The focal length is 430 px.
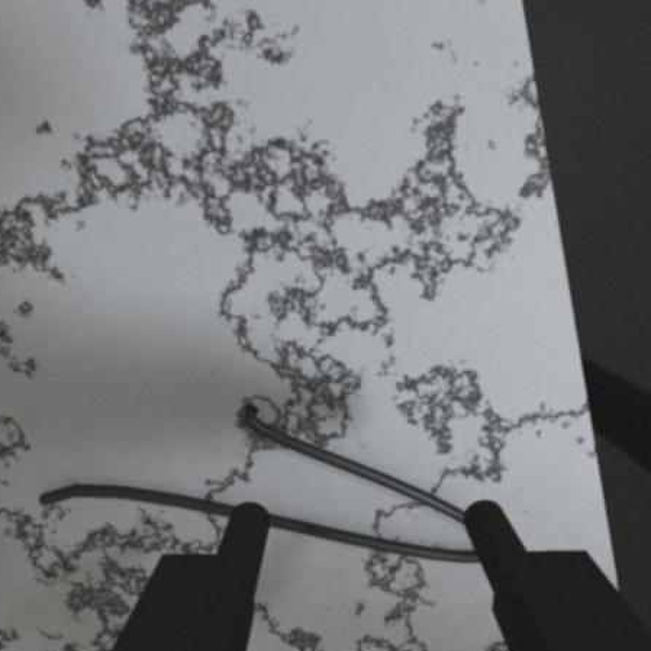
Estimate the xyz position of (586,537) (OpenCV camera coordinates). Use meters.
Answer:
(0.138, 0.112, 0.220)

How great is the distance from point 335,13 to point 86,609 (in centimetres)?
31.5

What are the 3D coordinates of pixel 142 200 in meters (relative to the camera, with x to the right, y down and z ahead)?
(-0.076, -0.052, 0.187)

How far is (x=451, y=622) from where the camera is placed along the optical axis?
0.770ft

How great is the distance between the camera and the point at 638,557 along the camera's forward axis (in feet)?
4.272

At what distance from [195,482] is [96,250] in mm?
119

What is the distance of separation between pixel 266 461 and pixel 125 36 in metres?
0.188

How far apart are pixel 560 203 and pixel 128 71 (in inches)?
44.52

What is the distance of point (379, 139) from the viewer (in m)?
0.180

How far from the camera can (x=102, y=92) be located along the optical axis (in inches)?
7.03

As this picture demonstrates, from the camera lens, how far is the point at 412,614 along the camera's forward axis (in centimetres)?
23.4

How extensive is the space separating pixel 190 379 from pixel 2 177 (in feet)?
0.369

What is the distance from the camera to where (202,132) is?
18.1 centimetres

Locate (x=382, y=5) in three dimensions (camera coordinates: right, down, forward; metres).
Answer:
(0.021, -0.120, 0.169)

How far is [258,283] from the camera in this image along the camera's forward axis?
194 mm

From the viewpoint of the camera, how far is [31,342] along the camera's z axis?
0.665 feet

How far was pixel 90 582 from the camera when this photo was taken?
233 mm
